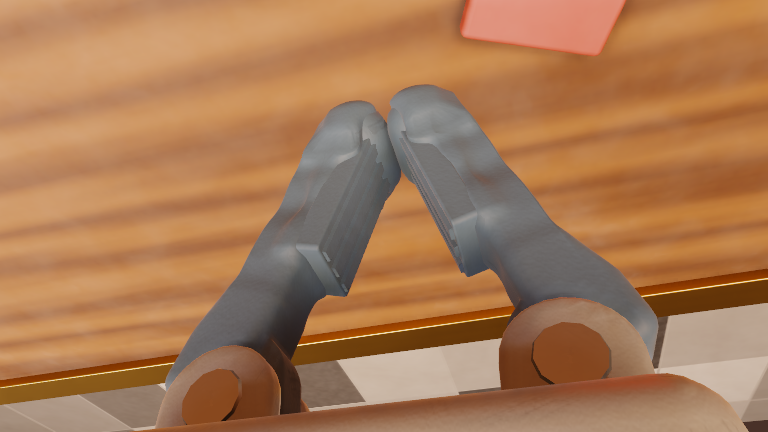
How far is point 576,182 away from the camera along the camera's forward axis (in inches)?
14.43

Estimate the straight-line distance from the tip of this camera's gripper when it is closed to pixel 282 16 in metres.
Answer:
0.19

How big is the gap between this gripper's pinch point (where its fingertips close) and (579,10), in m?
0.19

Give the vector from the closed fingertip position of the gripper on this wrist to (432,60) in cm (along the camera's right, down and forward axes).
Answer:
(2.6, -7.0, 17.8)

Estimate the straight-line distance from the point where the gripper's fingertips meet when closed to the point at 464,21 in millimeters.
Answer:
176

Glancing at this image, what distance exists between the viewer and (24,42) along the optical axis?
29.4 centimetres

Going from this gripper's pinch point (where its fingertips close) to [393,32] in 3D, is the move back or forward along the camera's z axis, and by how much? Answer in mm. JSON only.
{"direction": "forward", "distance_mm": 166}

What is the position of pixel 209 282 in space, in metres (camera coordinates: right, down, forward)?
(-0.156, 0.059, 0.457)

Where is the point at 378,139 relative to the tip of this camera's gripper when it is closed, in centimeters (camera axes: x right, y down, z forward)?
(-0.4, 0.4, -1.2)

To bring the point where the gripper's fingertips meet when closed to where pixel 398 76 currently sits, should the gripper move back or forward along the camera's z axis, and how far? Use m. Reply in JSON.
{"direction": "forward", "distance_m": 0.186}

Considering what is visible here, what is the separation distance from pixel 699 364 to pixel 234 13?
112.00 inches

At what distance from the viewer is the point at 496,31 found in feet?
0.89

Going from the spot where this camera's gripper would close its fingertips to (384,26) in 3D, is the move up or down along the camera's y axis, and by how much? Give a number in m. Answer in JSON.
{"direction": "up", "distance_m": 0.085}

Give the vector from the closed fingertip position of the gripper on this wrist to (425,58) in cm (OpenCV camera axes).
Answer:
(2.2, -7.1, 17.7)

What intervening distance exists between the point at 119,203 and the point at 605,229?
1.229 feet

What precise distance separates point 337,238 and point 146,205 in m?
0.34

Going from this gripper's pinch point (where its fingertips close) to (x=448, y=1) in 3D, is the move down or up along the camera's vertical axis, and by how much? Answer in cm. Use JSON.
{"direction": "up", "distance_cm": 9.5}

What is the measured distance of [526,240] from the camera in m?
0.08

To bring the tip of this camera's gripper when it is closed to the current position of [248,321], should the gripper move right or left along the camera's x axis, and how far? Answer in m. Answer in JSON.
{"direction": "left", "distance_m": 0.025}

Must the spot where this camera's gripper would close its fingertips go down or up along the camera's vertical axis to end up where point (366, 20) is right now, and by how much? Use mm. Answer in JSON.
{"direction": "up", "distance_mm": 87}
